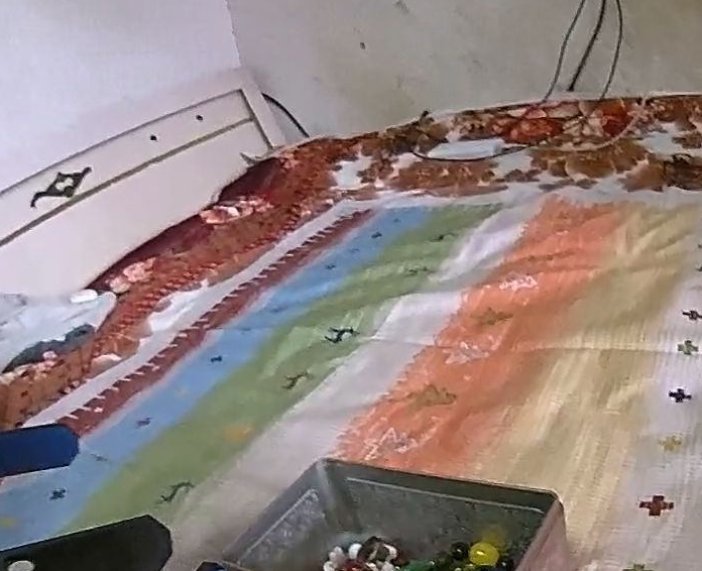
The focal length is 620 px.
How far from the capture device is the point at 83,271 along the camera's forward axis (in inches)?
43.95

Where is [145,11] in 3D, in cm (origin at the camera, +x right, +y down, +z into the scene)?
(-50.8, -65.2, 131.3)

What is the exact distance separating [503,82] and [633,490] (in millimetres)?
1079

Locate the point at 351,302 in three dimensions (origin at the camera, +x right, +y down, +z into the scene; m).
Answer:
(0.001, 0.018, 0.699)

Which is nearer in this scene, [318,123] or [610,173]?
[610,173]

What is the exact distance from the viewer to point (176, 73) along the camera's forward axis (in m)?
1.394

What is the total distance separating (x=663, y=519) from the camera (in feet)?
0.965

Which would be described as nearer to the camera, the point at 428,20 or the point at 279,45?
the point at 428,20

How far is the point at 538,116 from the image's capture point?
1.177 meters

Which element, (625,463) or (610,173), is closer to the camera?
(625,463)

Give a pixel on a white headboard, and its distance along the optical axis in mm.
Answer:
(74, 198), 1141 mm

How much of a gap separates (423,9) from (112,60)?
678mm

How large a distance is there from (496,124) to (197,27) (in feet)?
2.601

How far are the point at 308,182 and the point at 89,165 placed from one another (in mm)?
460

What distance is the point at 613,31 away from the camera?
3.490 ft

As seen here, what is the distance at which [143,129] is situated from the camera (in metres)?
1.296

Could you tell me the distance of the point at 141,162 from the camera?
127.5 cm

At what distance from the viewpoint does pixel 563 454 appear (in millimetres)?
374
